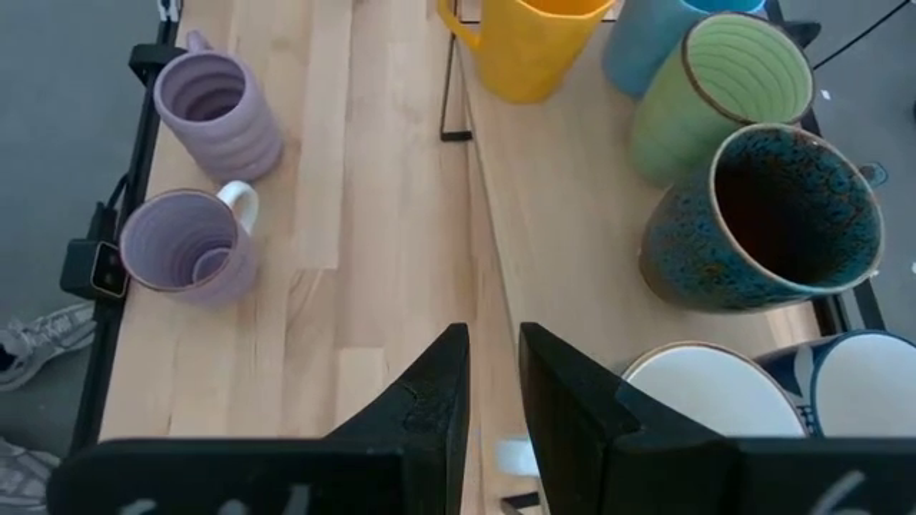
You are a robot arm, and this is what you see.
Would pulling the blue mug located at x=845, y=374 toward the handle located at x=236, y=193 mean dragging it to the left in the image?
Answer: Yes
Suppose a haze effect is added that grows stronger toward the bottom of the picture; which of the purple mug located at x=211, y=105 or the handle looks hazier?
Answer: The handle
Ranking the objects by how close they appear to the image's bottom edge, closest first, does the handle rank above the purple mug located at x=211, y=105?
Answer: Yes
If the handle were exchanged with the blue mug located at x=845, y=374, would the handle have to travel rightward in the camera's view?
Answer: Yes
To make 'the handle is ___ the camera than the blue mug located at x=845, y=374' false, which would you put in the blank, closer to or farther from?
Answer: Closer to
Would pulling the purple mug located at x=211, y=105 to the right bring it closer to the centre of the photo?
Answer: Yes
